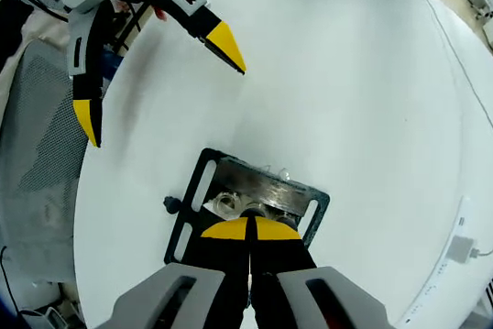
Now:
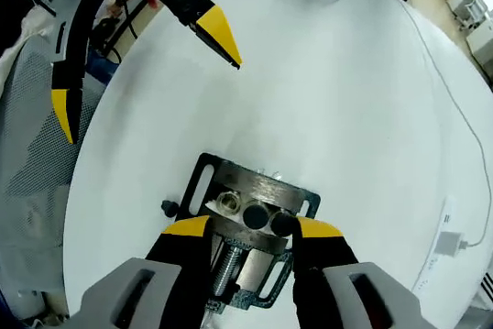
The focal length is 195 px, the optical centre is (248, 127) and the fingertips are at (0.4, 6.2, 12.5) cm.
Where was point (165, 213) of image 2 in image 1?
[167, 210]
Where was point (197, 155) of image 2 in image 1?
[199, 150]
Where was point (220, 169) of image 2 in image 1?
[220, 168]
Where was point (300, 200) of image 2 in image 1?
[304, 202]
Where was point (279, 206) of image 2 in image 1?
[282, 209]
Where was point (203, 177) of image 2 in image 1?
[206, 173]
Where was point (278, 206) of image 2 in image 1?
[280, 209]
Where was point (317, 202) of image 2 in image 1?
[326, 202]
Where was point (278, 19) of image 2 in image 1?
[285, 5]
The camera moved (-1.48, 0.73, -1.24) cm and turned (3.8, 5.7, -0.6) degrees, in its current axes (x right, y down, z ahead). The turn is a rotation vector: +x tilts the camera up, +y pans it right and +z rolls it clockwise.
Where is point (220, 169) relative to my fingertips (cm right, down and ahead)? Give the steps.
Match in image 1: (220, 168)
Lens distortion: small
Corrected for the turn = (220, 168) rotated by (-3.8, -5.7, 0.6) degrees = (199, 182)
Disparity in x = 199 - 220 = -21 px
Pixels from centre = 199 - 248 = -49 px
Depth = (focal length * move right - pixels from centre * move ahead) / disparity = (195 * (-1.48) - (-49) * (-1.24)) / (-21) = (-288.6 - 60.76) / (-21) = -349.36 / (-21) = 16.6 cm
Right of the camera ≈ -2.4 cm
Down from the camera ≈ 3.8 cm
Offset = (right, down, depth) - fingertips = (-2.4, 3.8, 16.6) - (0.4, 6.2, 12.5) = (-2.8, -2.4, 4.1) cm
Between the fingers? no
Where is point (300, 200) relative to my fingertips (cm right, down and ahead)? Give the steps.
Match in image 1: (304, 202)
Lens distortion: small
Corrected for the turn = (304, 202) rotated by (-3.8, -5.7, 0.6) degrees = (284, 216)
Disparity in x = 284 - 300 = -16 px
Pixels from centre = 284 - 248 = 36 px
Depth = (focal length * move right - pixels from centre * move ahead) / disparity = (195 * (-1.48) - 36 * (-1.24)) / (-16) = (-288.6 - (-44.64)) / (-16) = -243.96 / (-16) = 15.2 cm
Right of the camera ≈ 4.4 cm
Down from the camera ≈ 6.2 cm
Offset = (right, down, depth) - fingertips = (4.4, 6.2, 15.2) - (0.4, 6.2, 12.5) = (4.0, 0.0, 2.7) cm
Between the fingers? no
